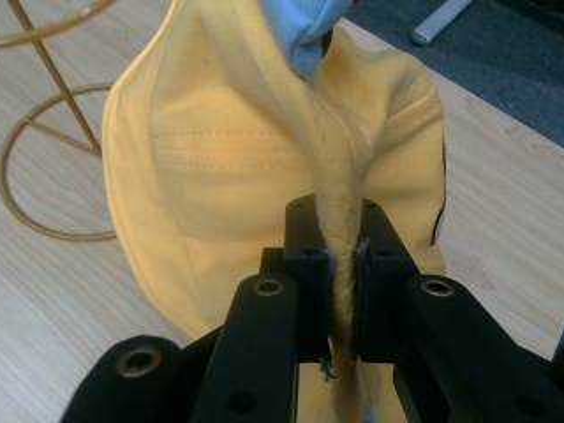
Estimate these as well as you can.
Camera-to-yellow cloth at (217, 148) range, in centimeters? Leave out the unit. 13.3
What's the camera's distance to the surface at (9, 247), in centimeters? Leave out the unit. 29.4
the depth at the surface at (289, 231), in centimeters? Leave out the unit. 9.0
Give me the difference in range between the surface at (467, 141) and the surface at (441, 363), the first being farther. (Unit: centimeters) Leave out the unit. 31.7
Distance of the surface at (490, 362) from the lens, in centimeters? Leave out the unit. 5.3
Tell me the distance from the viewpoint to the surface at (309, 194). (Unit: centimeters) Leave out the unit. 12.5
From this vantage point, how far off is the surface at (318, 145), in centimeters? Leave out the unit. 8.7
